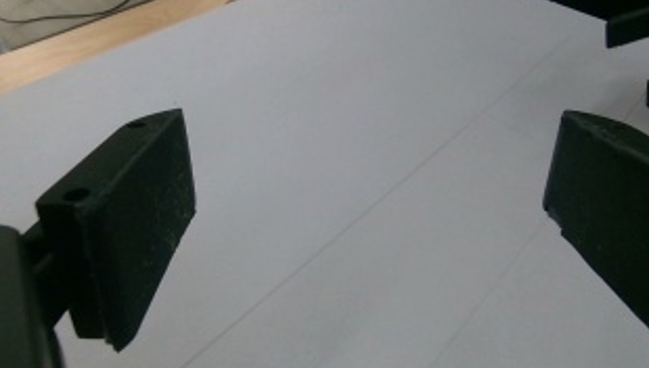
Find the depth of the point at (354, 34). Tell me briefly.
Estimated at 465 mm.

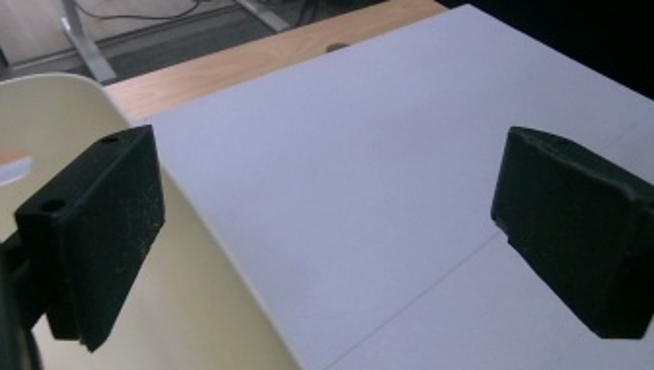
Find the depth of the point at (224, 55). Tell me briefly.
Estimated at 549 mm.

